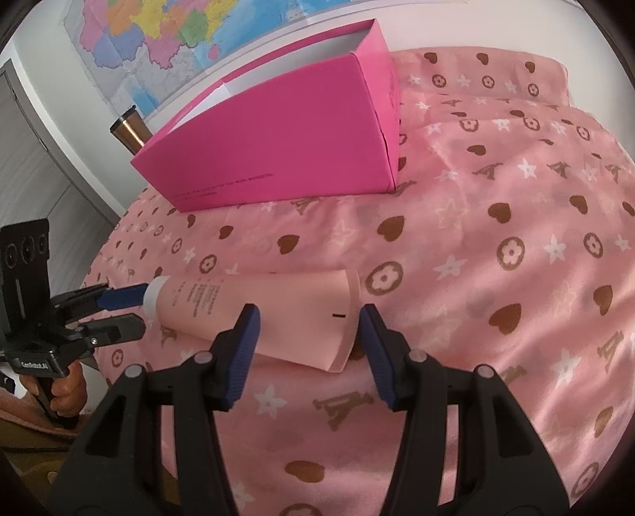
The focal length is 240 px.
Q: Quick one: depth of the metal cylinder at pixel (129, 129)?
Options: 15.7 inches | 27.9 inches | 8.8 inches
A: 15.7 inches
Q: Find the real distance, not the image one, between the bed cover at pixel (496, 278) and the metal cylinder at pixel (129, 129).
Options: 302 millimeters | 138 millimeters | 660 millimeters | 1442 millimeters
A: 660 millimeters
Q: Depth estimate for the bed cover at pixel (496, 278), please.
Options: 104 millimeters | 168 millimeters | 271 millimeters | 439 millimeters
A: 104 millimeters
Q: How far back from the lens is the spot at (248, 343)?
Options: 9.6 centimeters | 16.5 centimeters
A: 9.6 centimeters
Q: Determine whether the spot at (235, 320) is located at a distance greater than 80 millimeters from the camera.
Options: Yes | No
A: Yes
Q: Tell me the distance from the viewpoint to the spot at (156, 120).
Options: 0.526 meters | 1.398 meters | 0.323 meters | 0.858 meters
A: 0.526 meters
